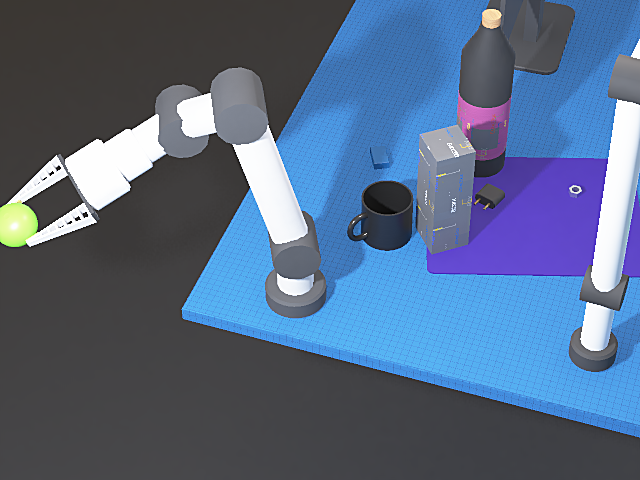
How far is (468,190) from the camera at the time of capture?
88.75 inches

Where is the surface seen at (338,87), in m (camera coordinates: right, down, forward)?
(0.034, -0.282, 2.642)

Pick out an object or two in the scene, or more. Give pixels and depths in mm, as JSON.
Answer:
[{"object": "box", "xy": [444, 188], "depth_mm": 2232}, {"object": "block", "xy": [379, 157], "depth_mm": 2481}]

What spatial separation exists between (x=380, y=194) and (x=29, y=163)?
1615 millimetres

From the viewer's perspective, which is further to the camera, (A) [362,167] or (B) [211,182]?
(B) [211,182]

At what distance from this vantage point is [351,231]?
230.4cm

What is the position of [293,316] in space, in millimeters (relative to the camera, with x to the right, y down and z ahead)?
(-41, 119, 2230)

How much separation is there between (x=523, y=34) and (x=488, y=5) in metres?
0.112

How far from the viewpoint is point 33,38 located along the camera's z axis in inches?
161.60

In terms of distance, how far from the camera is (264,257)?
7.657 ft

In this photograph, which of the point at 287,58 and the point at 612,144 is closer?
the point at 612,144

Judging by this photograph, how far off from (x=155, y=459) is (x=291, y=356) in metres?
0.403

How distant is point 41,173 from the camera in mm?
2105

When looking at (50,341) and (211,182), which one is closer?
(50,341)

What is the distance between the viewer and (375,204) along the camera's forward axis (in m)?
2.373

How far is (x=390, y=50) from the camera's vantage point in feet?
8.921

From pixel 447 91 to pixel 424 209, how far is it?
401 mm

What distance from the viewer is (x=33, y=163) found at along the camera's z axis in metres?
3.723
